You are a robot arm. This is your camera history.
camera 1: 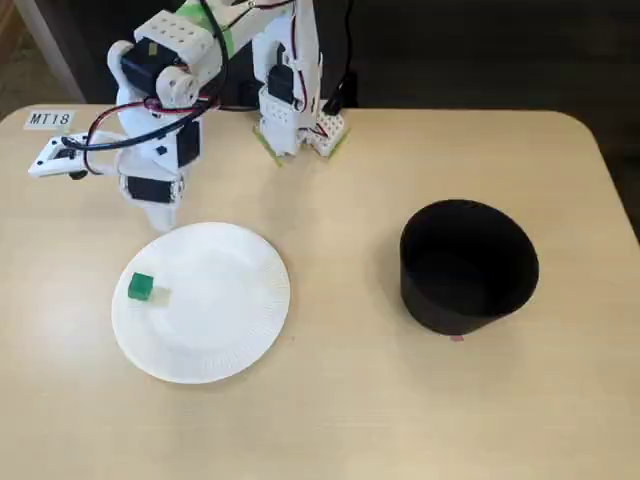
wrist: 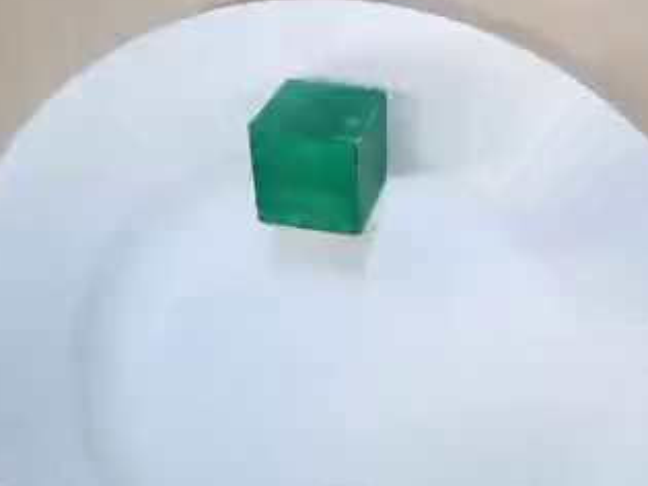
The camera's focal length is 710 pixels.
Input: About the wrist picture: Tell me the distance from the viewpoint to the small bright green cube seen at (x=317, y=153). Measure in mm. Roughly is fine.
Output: 126 millimetres
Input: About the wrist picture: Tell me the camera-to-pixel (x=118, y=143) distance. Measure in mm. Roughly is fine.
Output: 156 millimetres
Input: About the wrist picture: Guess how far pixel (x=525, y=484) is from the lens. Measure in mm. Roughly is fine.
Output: 168 millimetres
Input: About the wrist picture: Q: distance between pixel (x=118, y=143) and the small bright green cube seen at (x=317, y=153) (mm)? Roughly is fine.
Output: 53 millimetres
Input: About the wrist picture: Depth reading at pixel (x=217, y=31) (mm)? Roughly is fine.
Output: 142 millimetres
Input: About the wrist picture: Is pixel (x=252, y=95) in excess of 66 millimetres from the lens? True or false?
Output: True
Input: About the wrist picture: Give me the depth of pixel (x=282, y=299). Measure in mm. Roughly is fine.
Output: 168 millimetres
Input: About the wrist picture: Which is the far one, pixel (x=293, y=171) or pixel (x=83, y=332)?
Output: Pixel (x=83, y=332)
